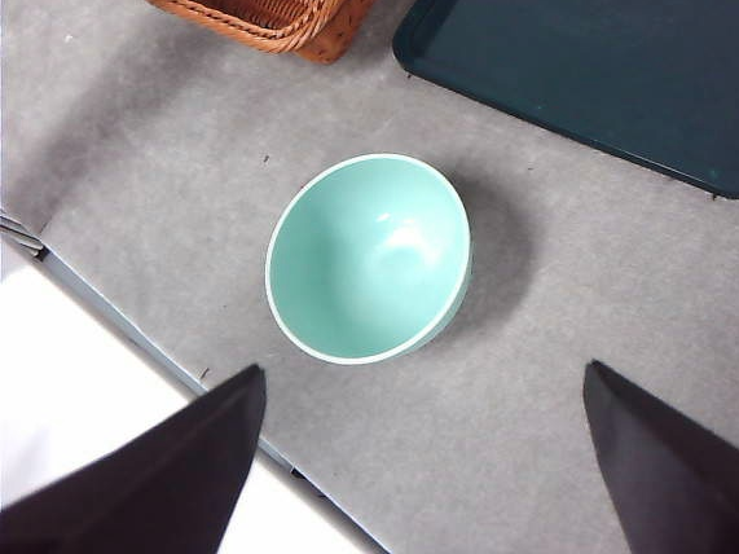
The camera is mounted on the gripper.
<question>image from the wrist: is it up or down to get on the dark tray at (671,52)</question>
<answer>up</answer>
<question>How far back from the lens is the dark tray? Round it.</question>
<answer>35 centimeters</answer>
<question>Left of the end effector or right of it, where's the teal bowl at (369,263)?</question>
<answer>left</answer>
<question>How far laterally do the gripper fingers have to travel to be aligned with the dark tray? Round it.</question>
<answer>15 centimeters to the right</answer>
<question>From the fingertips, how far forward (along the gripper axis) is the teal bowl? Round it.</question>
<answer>23 centimeters</answer>
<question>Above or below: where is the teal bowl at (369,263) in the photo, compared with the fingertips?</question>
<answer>above</answer>
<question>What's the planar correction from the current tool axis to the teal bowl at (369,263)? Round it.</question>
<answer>3 centimeters to the left, 7 centimeters down</answer>
